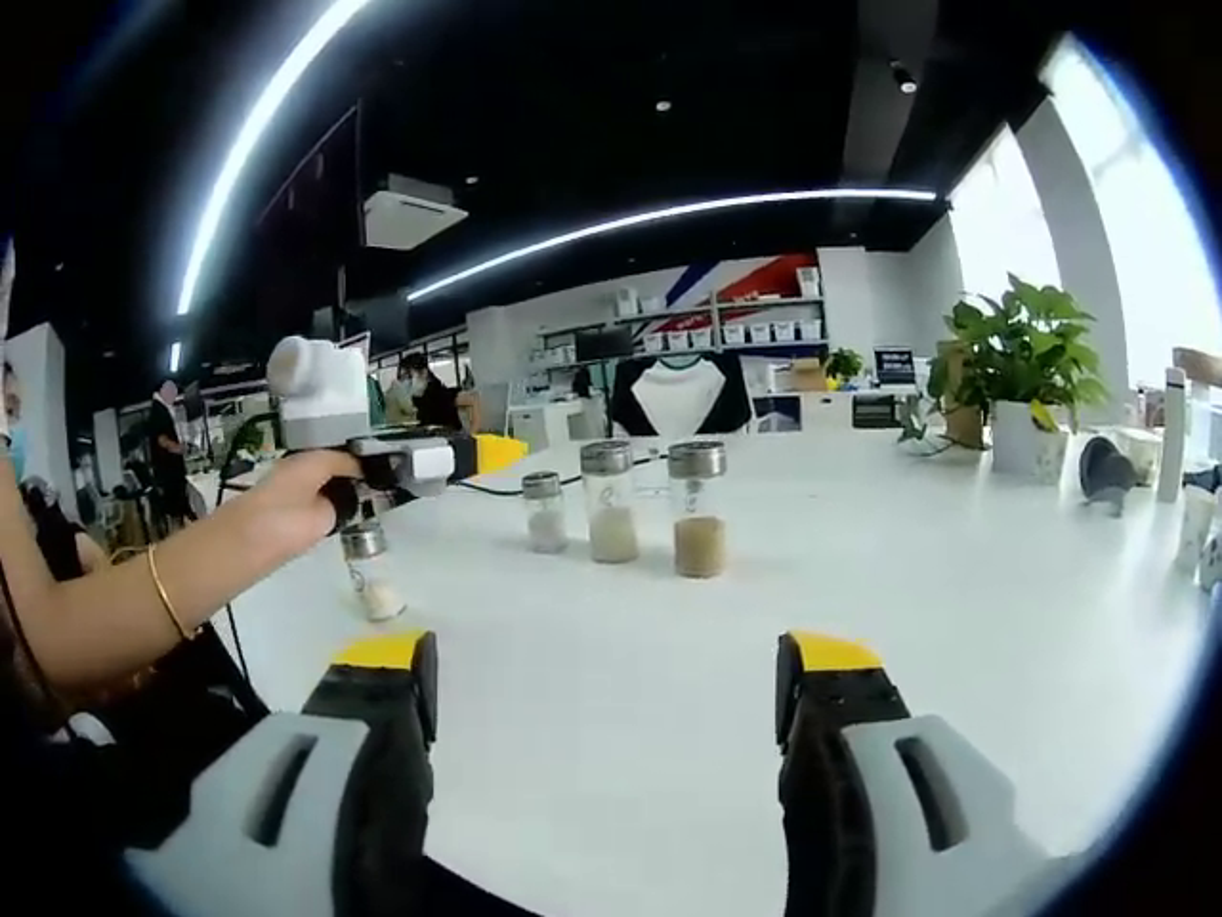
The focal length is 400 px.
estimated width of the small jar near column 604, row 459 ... 5 centimeters
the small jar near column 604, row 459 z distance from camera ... 40 centimeters
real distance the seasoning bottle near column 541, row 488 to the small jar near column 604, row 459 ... 9 centimeters
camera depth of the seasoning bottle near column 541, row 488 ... 45 centimeters
